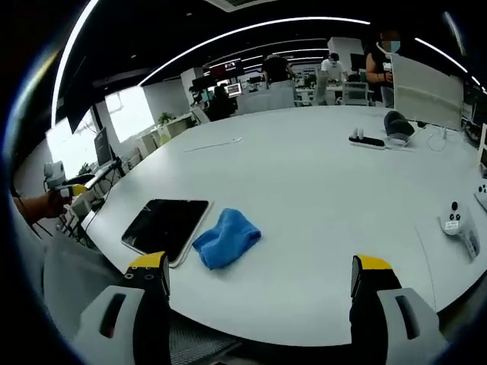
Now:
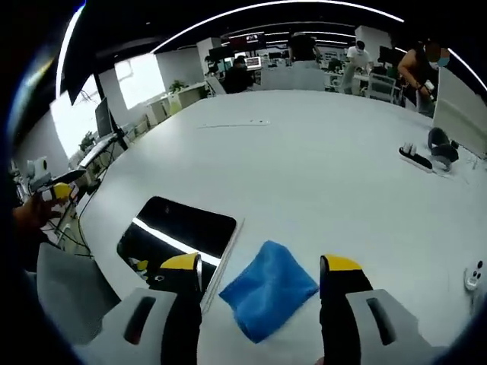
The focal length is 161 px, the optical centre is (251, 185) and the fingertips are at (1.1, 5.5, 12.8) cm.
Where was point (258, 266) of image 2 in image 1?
[219, 224]
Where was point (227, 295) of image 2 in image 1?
[197, 243]
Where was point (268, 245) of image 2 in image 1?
[226, 210]
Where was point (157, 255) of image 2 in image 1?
[151, 237]
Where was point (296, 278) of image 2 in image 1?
[244, 228]
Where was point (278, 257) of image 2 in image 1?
[231, 215]
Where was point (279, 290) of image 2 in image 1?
[232, 236]
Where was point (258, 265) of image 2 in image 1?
[219, 223]
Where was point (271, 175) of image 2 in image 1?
[237, 173]
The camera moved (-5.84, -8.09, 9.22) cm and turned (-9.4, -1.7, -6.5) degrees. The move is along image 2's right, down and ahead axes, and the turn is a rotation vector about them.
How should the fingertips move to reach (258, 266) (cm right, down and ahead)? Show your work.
Match in image 1: (219, 224)
Lens distortion: small
With the camera's turn undone = (219, 224) rotated by (9.4, 1.7, 6.5) degrees = (222, 193)
Parallax in y = 193 − 266 = -73 px
Pixels from centre = 193 − 185 = 8 px
Depth = (focal length × move down − pixels from centre × move ahead) / parallax = (161 × (-8.09) − 8 × 9.22) / (-73) = (-1302.49 − 73.76) / (-73) = -1376.25 / (-73) = 18.9 cm
Right of the camera ≈ 0.8 cm
Down from the camera ≈ 10.5 cm
Offset = (right, down, depth) − fingertips = (0.8, 10.5, 18.9) − (1.1, 5.5, 12.8) = (-0.3, 5.0, 6.1) cm
Between the fingers? no
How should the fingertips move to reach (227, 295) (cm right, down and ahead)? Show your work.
Match in image 1: (197, 243)
Lens distortion: too large to triangulate
Depth ≈ 15.4 cm
Right of the camera ≈ -2.9 cm
Down from the camera ≈ 12.8 cm
Offset = (right, down, depth) − fingertips = (-2.9, 12.8, 15.4) − (1.1, 5.5, 12.8) = (-4.0, 7.3, 2.6) cm
Between the fingers? no
